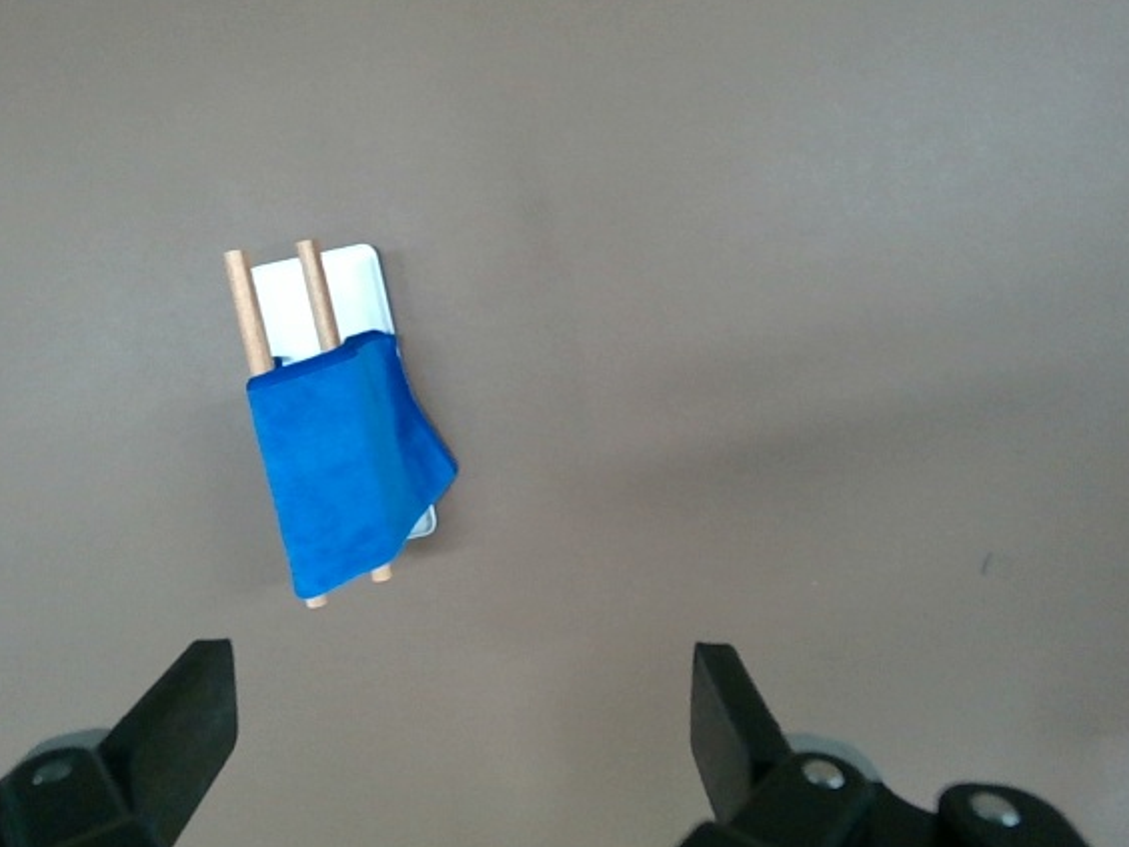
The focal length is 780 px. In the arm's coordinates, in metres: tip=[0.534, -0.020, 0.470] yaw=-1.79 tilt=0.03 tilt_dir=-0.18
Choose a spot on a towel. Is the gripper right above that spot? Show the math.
Towel: at (337, 467)
Spot straight below the gripper: (502, 440)
Offset right in the image ≈ -0.109 m
Offset up in the image ≈ -0.004 m
Image right, in the arm's axes = (cos(yaw), sin(yaw)) = (cos(-1.79), sin(-1.79)) = (-0.217, -0.976)
Image up, in the arm's axes = (-sin(yaw), cos(yaw)) = (0.976, -0.217)
Move = offset right × image right + offset up × image up = -0.109 × (-0.217, -0.976) + (-0.004) × (0.976, -0.217) = (0.020, 0.107) m
Target = tip + move = (0.534, -0.020) + (0.020, 0.107) = (0.554, 0.087) m
Length of the move = √(0.020² + 0.107²) = 0.109 m
Lined up (within 0.02 m)? 0.109 ≥ 0.02, so no
